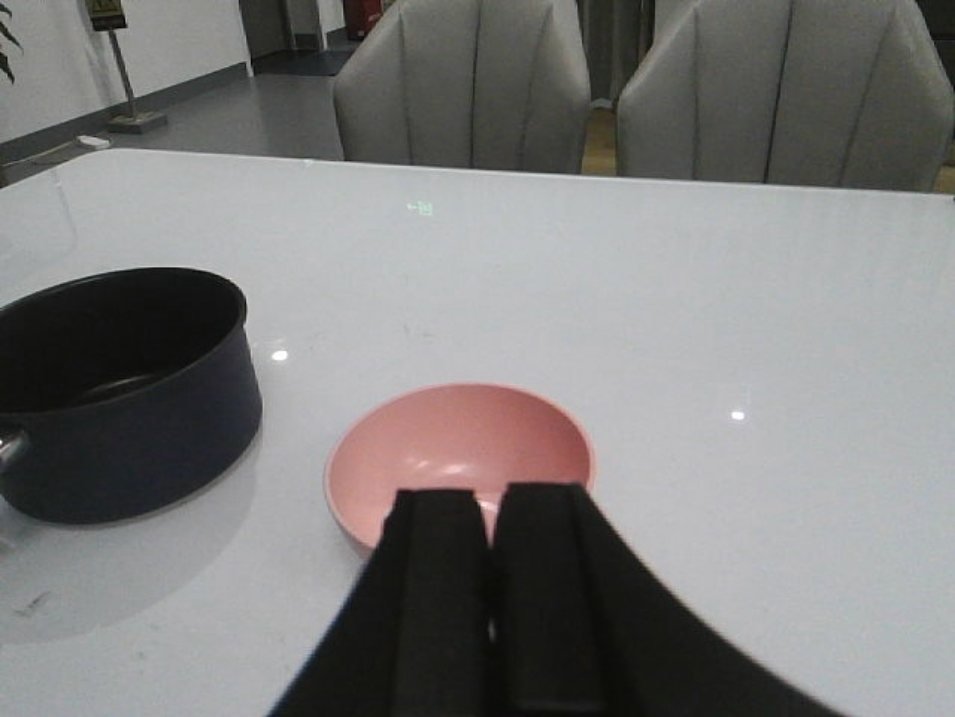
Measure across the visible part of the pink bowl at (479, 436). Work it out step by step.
True span ~ 13.5 cm
Edges: (325, 478), (588, 442)
Apparent span = sqrt((588 - 325)**2 + (478 - 442)**2) = 265 px
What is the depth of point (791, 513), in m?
0.404
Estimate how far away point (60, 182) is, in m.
0.974
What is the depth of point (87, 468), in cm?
39.4
